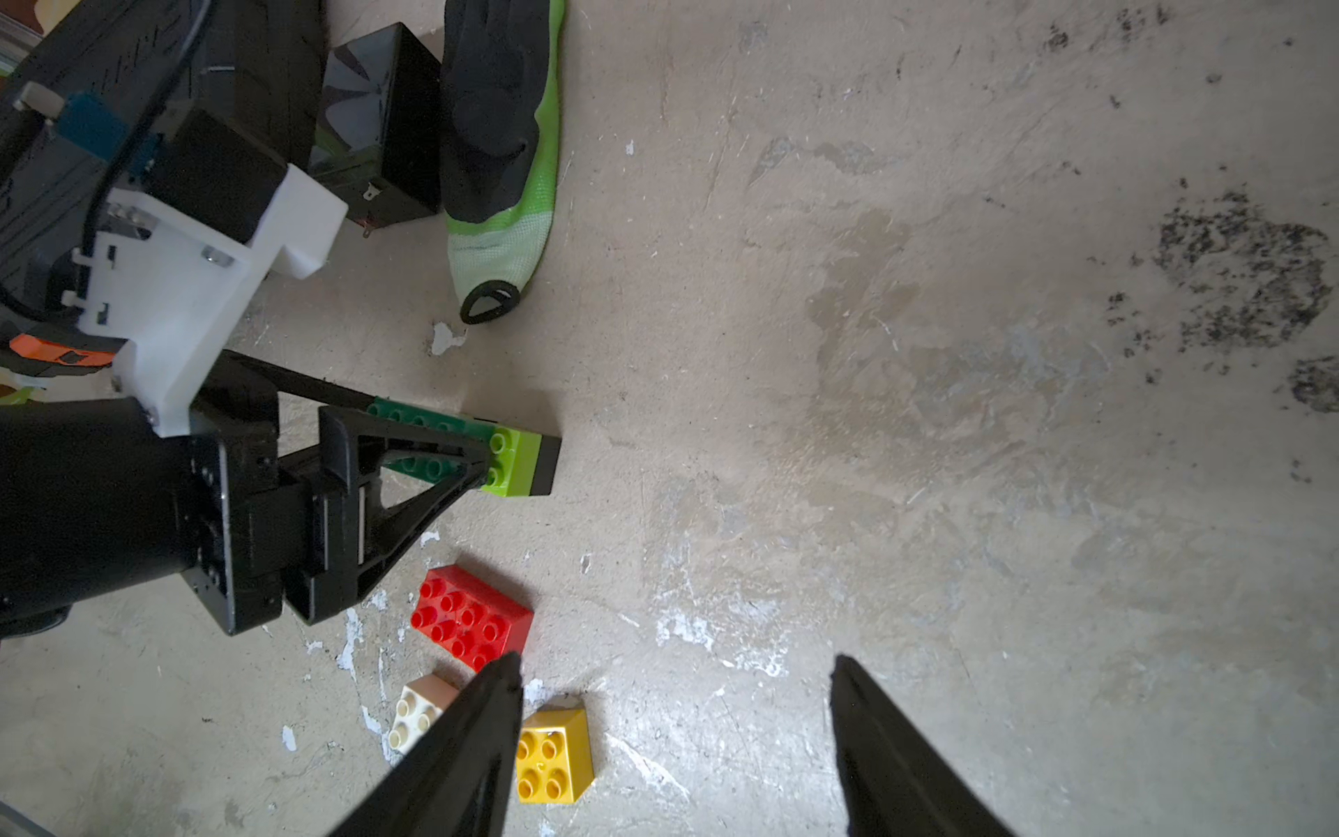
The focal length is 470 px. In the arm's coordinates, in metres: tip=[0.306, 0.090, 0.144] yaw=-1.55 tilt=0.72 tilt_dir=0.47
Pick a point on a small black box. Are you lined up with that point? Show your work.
Small black box: at (385, 125)
Going straight down, the gripper lands at: (772, 584)
Offset right in the picture ≈ -0.215 m
Offset up in the picture ≈ 0.245 m
Picture right, in the arm's axes = (cos(yaw), sin(yaw)) = (cos(-1.55), sin(-1.55)) = (0.021, -1.000)
Picture up, in the arm's axes = (-sin(yaw), cos(yaw)) = (1.000, 0.021)
Move = offset right × picture right + offset up × picture up = -0.215 × (0.021, -1.000) + 0.245 × (1.000, 0.021) = (0.240, 0.220) m
New position = tip + move = (0.306, 0.090) + (0.240, 0.220) = (0.546, 0.310) m
Distance to move = √(0.240² + 0.220²) = 0.326 m
Lined up (within 0.02 m)? 0.326 ≥ 0.02, so no
